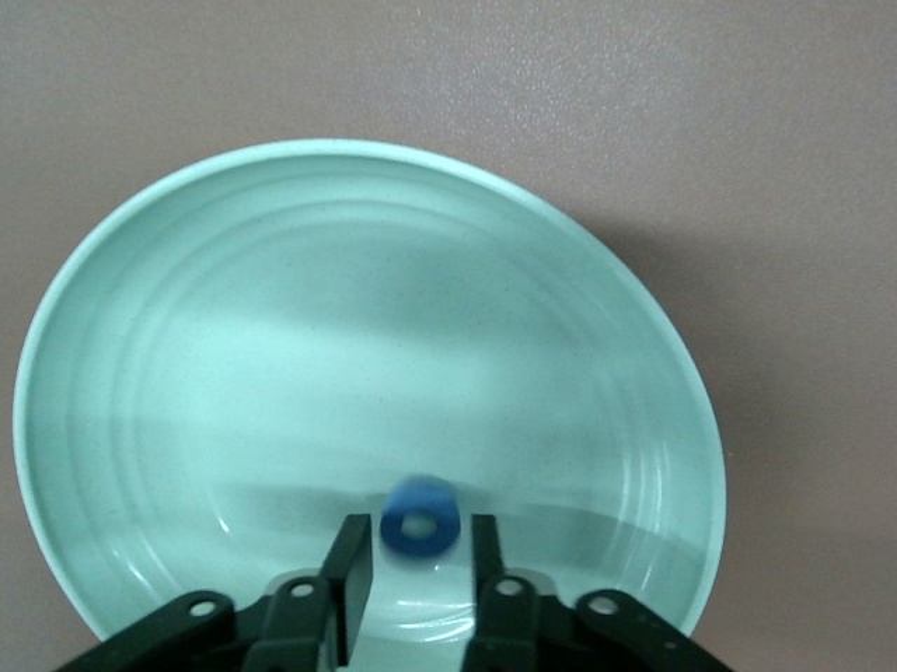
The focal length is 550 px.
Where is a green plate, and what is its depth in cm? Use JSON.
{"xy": [310, 322], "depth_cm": 15.5}
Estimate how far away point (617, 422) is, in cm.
14.6
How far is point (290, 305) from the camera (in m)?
0.153
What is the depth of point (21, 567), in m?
0.199
